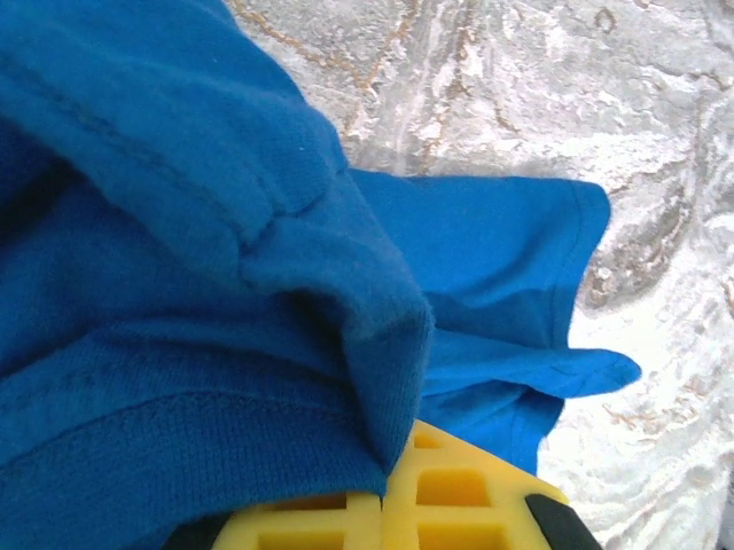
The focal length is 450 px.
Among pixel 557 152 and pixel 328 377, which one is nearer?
pixel 328 377

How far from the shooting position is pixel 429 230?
18.6 centimetres

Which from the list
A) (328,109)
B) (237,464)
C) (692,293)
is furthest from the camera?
(692,293)

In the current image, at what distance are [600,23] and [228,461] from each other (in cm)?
25.7

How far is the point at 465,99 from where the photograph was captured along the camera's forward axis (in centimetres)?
19.3

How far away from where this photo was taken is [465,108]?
19.4 centimetres

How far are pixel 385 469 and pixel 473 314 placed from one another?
0.464 feet

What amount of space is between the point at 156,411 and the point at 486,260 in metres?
0.163

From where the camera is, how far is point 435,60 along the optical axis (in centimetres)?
18.3

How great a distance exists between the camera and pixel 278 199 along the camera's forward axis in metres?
0.074

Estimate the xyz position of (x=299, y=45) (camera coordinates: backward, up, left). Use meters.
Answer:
(-0.158, 0.081, 0.026)

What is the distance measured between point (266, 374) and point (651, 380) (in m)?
0.318

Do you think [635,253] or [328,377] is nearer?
[328,377]

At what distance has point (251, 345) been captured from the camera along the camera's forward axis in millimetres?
70

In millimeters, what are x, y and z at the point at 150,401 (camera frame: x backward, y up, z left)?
(-62, -18, 31)

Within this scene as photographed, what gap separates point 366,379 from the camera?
0.224ft

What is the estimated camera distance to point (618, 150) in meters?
0.245

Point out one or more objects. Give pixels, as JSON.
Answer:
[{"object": "t-shirt", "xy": [173, 229]}]
